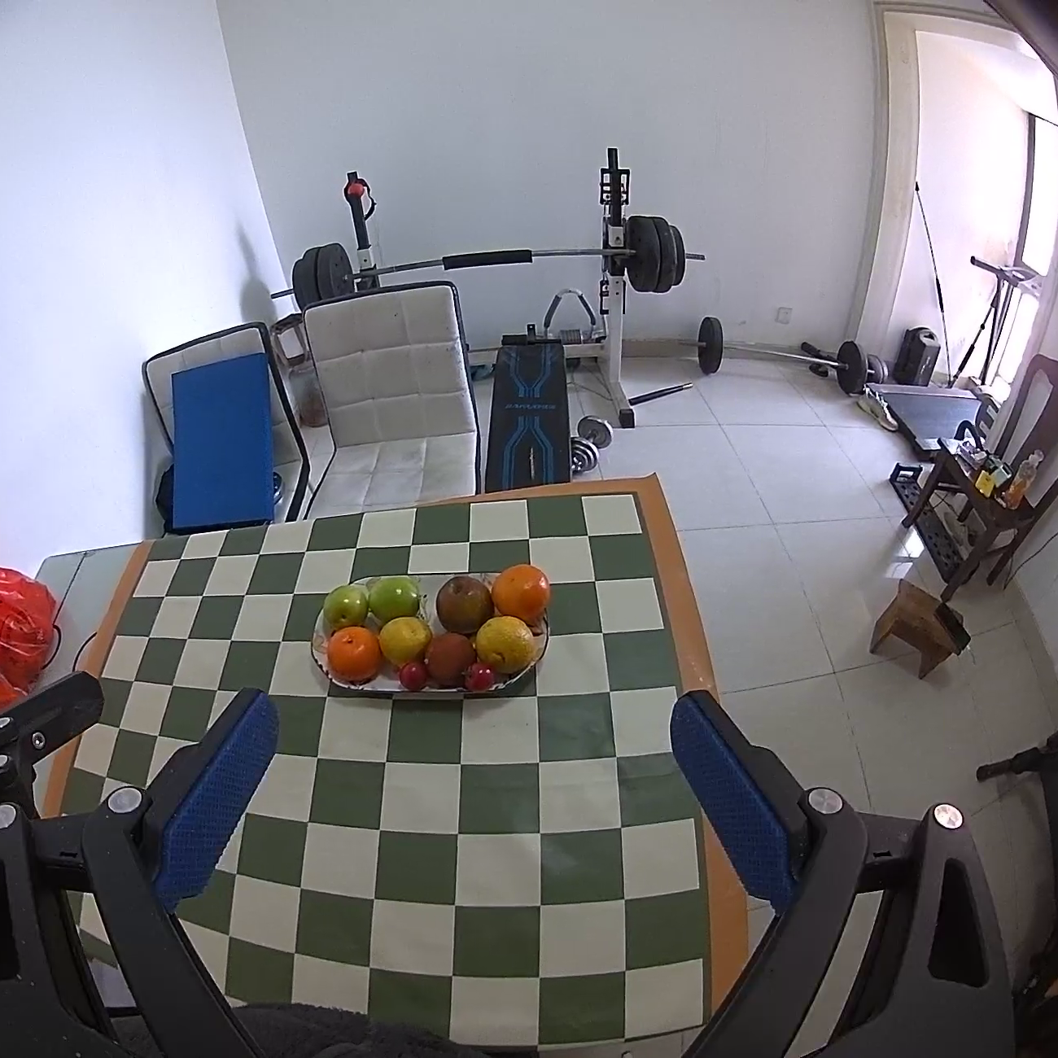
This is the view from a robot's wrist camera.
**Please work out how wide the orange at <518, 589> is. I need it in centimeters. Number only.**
6.2

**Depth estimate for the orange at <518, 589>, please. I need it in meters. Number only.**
0.539

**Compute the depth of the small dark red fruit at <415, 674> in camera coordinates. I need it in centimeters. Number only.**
51.4

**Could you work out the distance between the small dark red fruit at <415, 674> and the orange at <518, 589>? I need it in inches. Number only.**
5.6

